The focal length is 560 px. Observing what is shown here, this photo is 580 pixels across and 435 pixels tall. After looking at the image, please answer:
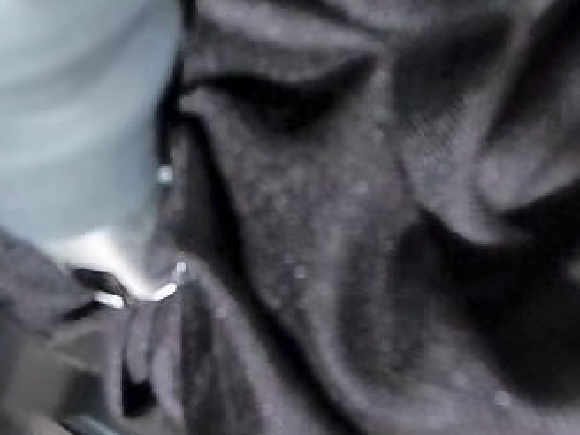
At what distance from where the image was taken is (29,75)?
0.066 meters

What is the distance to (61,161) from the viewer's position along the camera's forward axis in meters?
0.076

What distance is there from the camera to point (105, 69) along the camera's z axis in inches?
2.81

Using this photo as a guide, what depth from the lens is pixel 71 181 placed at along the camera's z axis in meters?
0.077

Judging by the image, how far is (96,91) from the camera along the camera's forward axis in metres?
0.072

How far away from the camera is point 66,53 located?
6.6 centimetres

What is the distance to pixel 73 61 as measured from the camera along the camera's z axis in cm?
6.7
